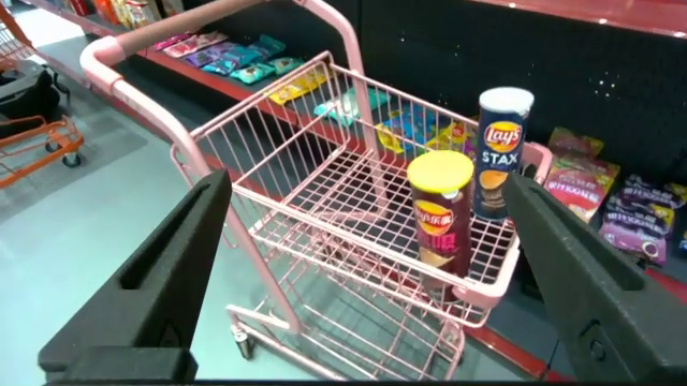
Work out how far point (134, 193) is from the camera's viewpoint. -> 160.7 centimetres
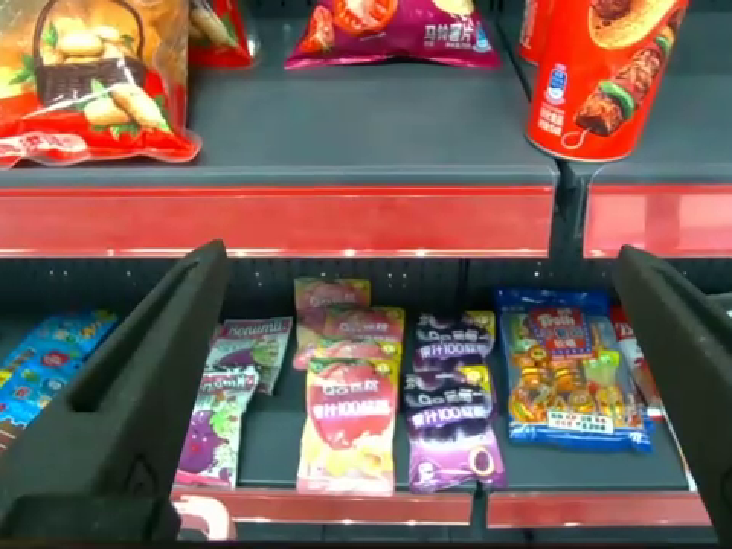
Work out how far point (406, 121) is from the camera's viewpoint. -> 31.1 centimetres
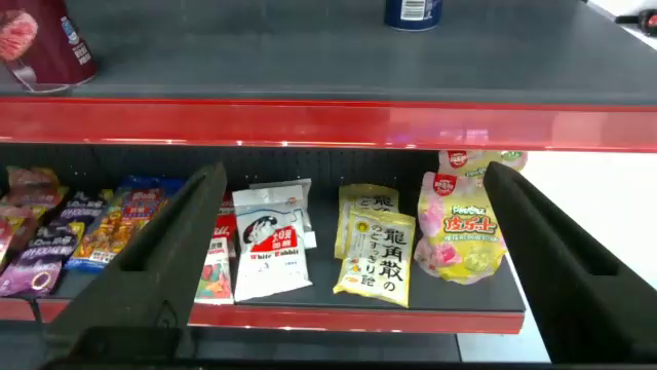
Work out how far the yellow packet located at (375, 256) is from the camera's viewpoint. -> 63.8 centimetres
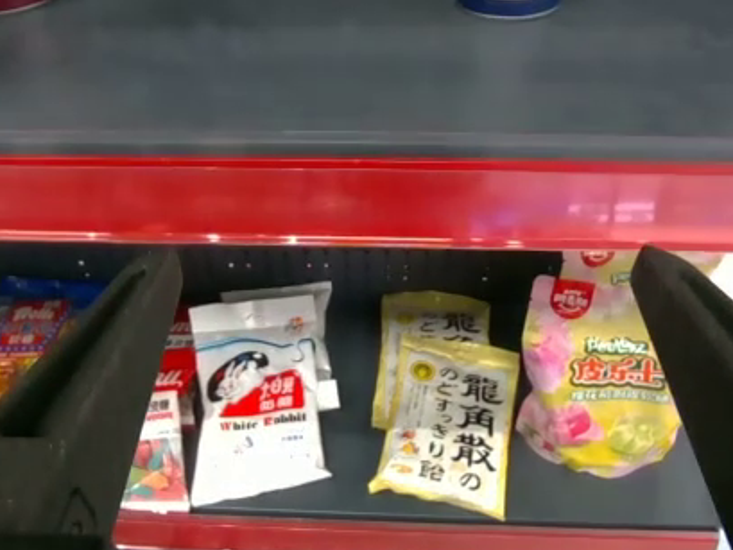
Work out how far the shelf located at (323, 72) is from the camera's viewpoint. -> 31.6 centimetres
